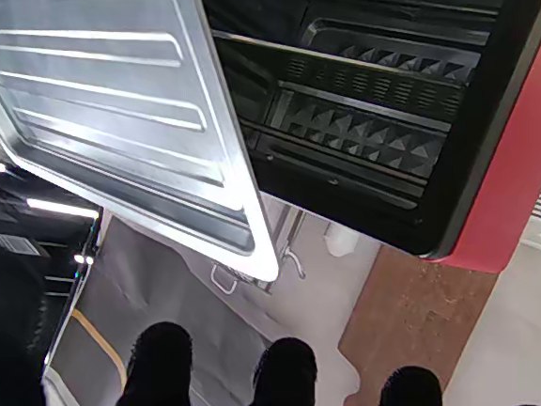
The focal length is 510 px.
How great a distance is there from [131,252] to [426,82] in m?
0.726

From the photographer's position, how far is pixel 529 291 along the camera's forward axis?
0.528 meters

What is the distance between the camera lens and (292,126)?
0.482 meters

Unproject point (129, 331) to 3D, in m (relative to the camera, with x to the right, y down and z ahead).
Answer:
(-0.265, 0.242, 0.955)

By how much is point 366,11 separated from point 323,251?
33.8 cm

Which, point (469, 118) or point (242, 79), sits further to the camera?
point (242, 79)

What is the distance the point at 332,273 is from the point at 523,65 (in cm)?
48.2

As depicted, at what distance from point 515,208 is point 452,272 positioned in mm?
282

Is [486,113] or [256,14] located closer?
[486,113]

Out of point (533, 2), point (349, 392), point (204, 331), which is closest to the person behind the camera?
point (533, 2)

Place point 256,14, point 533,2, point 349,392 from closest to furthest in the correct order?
point 533,2, point 256,14, point 349,392

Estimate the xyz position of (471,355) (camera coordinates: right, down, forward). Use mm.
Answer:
(220, 167, 549)

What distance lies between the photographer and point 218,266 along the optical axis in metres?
0.822

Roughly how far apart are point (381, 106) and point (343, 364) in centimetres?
35.2

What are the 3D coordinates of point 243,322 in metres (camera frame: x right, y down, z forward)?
(-0.040, 0.180, 0.762)

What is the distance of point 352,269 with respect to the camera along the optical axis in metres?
0.659

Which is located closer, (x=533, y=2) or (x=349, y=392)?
(x=533, y=2)

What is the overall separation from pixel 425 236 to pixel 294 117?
0.274m

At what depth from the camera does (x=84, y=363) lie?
112.4cm

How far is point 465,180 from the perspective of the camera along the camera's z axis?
0.221m

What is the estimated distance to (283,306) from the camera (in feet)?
2.358

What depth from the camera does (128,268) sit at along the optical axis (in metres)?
0.990

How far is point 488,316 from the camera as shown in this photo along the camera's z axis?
0.548m
